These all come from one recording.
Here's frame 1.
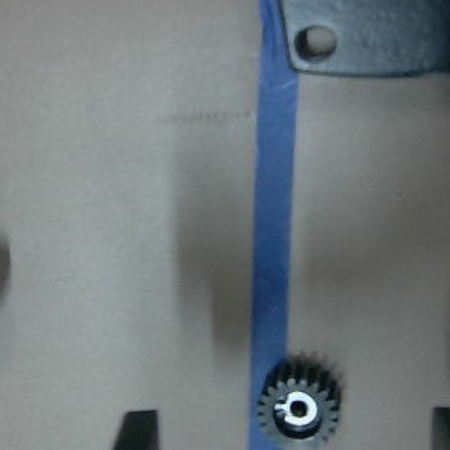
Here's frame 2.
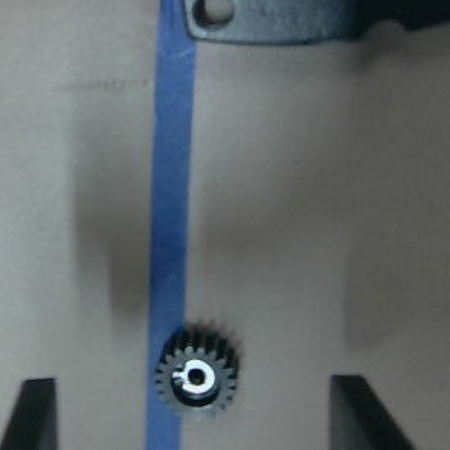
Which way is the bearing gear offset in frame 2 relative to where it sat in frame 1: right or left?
left
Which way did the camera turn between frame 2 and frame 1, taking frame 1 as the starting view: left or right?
right
